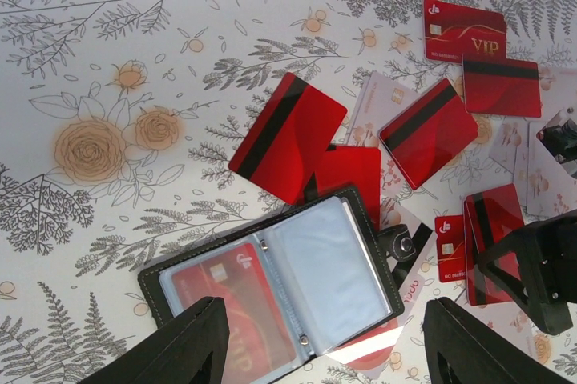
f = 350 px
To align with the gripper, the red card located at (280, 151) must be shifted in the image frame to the right.
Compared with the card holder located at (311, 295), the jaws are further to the right in the image.
